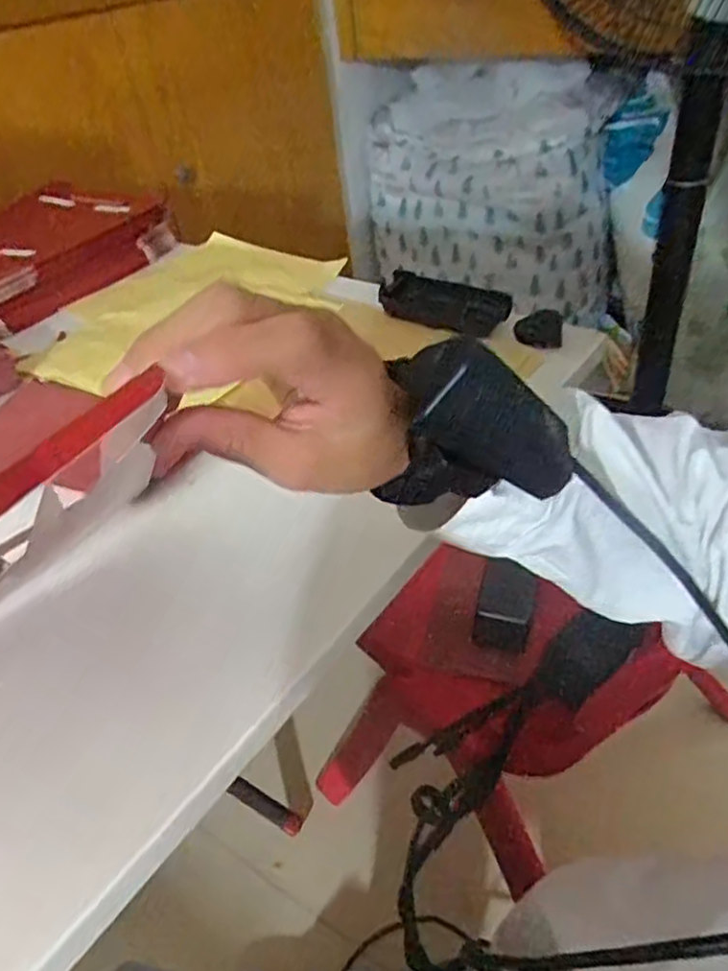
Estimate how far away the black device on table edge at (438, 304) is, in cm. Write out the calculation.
Edges: (379, 289), (508, 318)
Real size ≈ 11.6 cm
Size in pixels = √((508 - 379)² + (318 - 289)²) = 132 px
Focal length ≈ 680 px
Distance = focal length × real size / size in pixels = 680 × 11.6 / 132 = 59.8 cm
